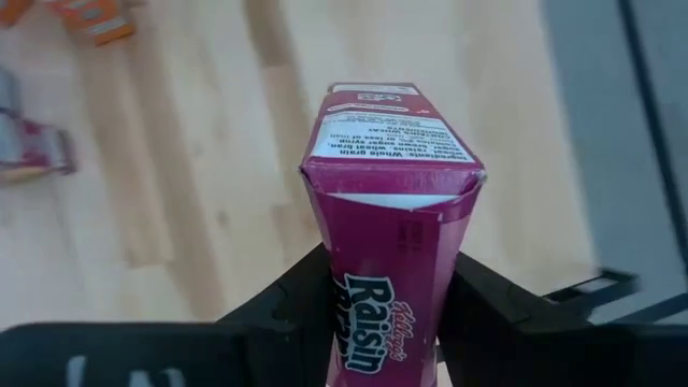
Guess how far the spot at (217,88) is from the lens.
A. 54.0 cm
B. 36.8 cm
B. 36.8 cm

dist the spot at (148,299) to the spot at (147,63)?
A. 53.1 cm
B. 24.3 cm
B. 24.3 cm

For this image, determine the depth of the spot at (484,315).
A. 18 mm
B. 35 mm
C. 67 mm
C. 67 mm

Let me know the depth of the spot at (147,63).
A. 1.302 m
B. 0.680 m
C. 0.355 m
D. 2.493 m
C. 0.355 m

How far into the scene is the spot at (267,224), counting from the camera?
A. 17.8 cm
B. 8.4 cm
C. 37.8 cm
C. 37.8 cm

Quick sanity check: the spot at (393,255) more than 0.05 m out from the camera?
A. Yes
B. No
A. Yes

